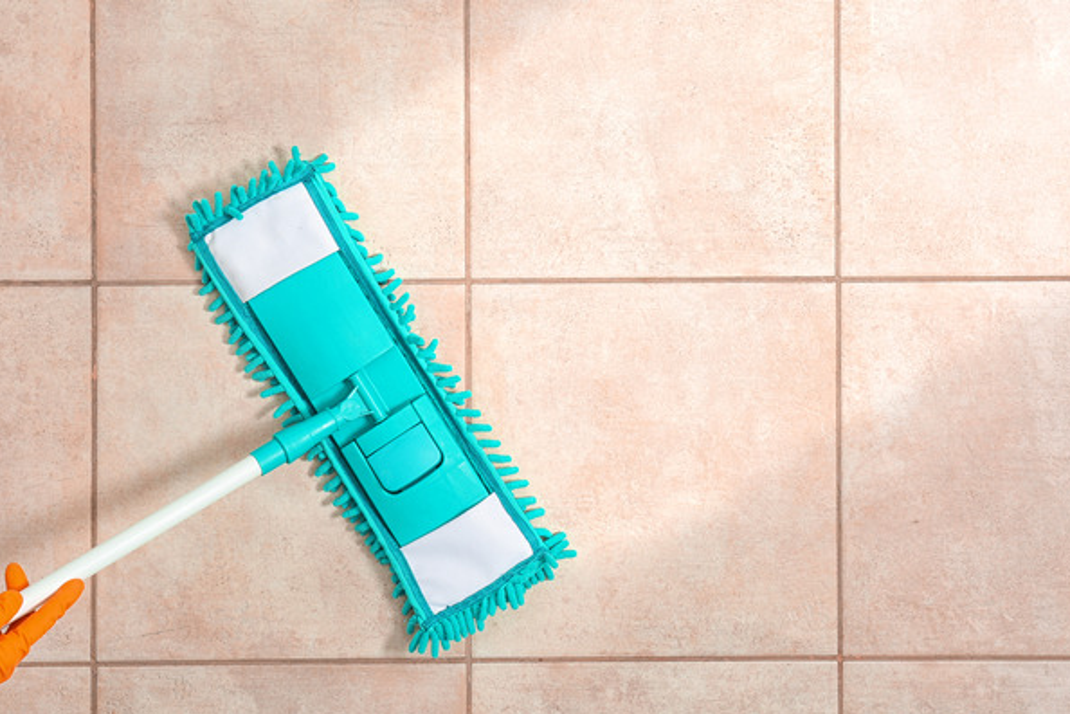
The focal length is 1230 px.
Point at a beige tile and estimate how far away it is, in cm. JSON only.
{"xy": [671, 462], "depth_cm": 107.3}
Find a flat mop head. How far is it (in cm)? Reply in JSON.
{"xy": [400, 386], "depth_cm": 103.3}
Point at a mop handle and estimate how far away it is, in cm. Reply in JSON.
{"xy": [139, 534], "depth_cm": 93.7}
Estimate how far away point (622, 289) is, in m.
1.069
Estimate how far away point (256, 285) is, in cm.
104.0
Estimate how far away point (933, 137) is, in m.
1.071
